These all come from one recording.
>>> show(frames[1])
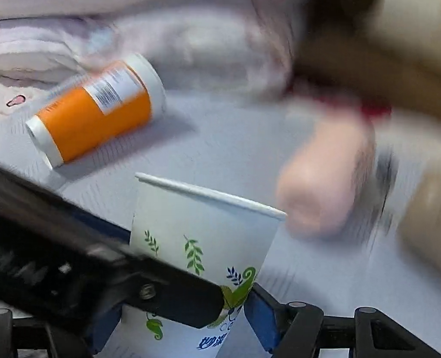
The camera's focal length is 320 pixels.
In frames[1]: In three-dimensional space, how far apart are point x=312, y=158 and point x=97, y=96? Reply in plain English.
Measured point to point, point x=312, y=158 and point x=97, y=96 are 21.1 centimetres apart.
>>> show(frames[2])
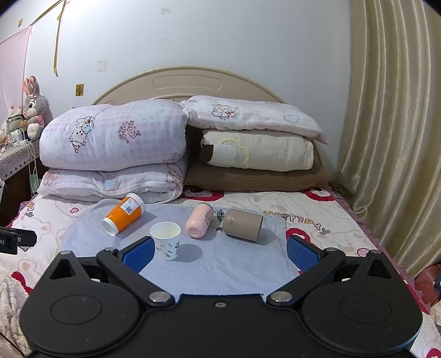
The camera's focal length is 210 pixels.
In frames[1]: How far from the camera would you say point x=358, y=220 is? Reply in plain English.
Looking through the camera, point x=358, y=220 is about 26.6 centimetres away.
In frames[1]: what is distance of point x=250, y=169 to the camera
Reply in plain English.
Seen from the camera, point x=250, y=169 lies at a depth of 31.5 centimetres.
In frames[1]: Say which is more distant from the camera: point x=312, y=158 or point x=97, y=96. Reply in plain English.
As for point x=312, y=158 and point x=97, y=96, the farther away is point x=97, y=96.
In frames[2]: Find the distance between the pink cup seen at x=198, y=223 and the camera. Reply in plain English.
From the look of it, the pink cup seen at x=198, y=223 is 56.1 centimetres from the camera.
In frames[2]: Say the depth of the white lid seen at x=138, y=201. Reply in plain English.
The range from the camera to the white lid seen at x=138, y=201 is 60.6 centimetres.
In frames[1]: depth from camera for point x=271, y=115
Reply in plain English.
Point x=271, y=115 has a depth from the camera of 39.1 centimetres.
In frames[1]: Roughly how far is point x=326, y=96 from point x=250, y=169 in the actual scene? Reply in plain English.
The vector from point x=326, y=96 to point x=250, y=169 has a length of 25.0 centimetres.
